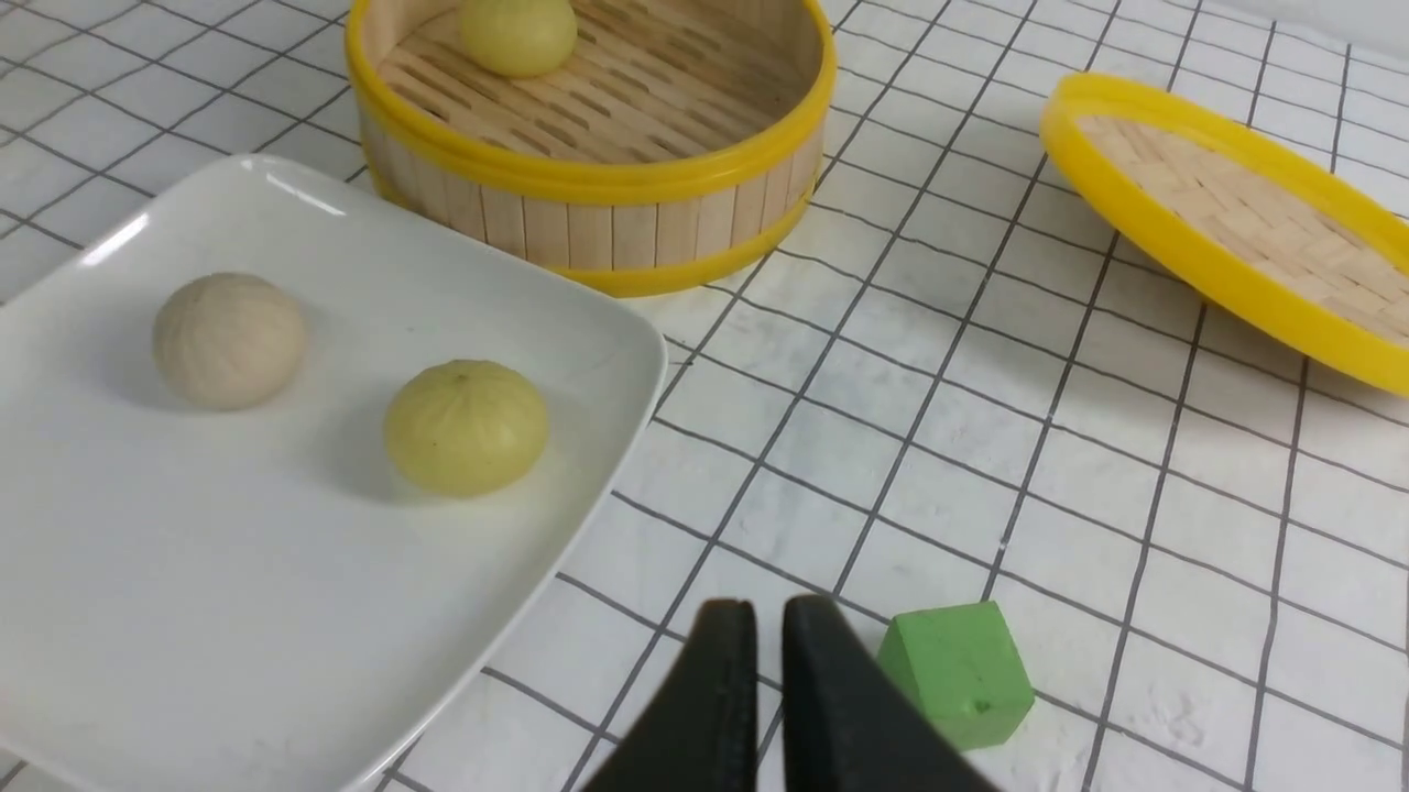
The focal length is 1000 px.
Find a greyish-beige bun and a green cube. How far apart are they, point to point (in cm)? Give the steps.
Greyish-beige bun: at (229, 338), depth ≈ 35.4 cm
Green cube: at (958, 670), depth ≈ 30.4 cm
Offset across the image ≈ 26.7 cm
Depth offset = 35.4 − 30.4 = 5.0 cm
Distance = √(offset across the image² + depth offset²) = √(26.7² + 5.0²) = 27.2 cm
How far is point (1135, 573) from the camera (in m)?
0.375
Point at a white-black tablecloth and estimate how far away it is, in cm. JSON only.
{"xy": [991, 418], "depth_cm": 42.1}
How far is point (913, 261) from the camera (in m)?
0.483
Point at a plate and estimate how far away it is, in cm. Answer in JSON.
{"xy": [338, 572], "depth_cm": 33.9}
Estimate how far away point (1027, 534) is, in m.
0.383
